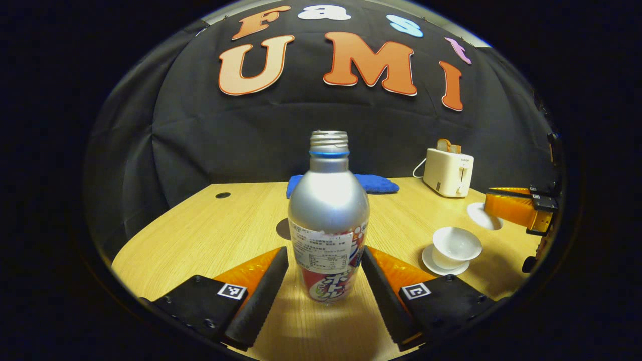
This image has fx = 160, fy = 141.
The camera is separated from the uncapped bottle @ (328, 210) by 92 mm.
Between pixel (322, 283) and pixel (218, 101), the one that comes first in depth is pixel (322, 283).
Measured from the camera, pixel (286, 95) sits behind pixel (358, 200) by 322 mm.
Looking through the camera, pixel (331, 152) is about 94 mm away.
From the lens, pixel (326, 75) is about 394 mm away.
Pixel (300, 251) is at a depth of 108 mm.
